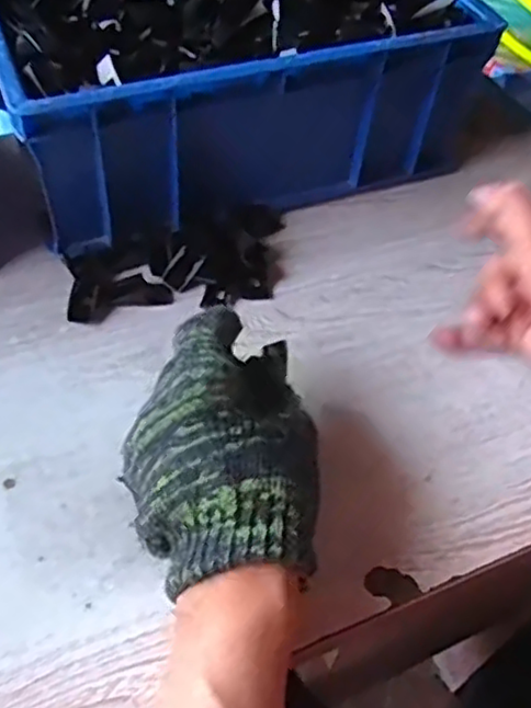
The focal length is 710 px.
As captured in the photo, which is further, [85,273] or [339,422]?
[85,273]

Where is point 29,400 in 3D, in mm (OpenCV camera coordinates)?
(-142, 28, 425)

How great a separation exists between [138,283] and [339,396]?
0.156 m

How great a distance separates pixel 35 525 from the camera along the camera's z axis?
37.8 cm

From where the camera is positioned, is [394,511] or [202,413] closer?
[202,413]

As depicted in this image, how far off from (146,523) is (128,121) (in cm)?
25.1

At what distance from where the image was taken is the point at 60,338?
1.488ft

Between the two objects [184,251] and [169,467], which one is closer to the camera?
[169,467]

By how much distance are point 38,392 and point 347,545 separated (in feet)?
0.661

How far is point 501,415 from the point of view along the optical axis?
0.442 meters

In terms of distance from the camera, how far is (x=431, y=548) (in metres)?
0.386

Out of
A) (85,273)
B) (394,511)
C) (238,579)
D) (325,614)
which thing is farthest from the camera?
(85,273)

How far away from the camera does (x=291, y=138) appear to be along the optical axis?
19.26 inches

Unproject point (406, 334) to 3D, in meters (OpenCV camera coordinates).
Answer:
(0.093, -0.013, 0.476)

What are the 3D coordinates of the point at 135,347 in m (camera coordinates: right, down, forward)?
(-0.083, -0.004, 0.453)

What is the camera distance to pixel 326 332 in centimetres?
47.2

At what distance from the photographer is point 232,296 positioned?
1.584 feet

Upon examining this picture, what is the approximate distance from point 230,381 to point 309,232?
0.227 meters

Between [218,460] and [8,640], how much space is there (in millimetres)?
138

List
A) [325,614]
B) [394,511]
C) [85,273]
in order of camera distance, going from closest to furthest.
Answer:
[325,614]
[394,511]
[85,273]

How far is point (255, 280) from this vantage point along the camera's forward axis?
0.495 metres

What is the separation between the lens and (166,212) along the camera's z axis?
49.7cm

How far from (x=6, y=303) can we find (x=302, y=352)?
20.0 cm
